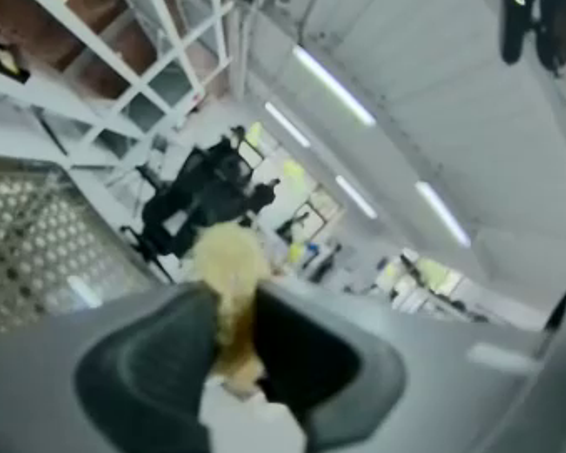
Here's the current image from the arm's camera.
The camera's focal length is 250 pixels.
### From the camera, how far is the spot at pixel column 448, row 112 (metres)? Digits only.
2.11

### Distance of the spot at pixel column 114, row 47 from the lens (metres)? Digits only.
1.48

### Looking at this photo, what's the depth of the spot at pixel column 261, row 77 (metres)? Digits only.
4.11

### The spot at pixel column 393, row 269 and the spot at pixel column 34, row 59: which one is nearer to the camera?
spot at pixel column 34, row 59

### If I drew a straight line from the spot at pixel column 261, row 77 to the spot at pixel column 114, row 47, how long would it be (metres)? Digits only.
3.12

